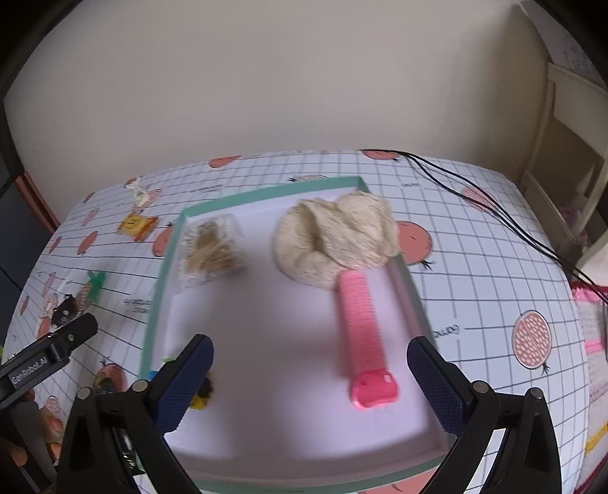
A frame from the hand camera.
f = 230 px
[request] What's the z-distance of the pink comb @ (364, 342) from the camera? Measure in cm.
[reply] 15.2 centimetres
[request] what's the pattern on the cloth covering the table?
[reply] it's a white cloth with a dark grid and reddish fruit shapes on it.
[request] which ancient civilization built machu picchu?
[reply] the inca
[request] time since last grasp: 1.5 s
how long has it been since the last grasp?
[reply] it's been 1.5 s since the last grasp.
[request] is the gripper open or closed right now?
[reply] the gripper is open.
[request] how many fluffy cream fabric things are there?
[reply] there's just one.
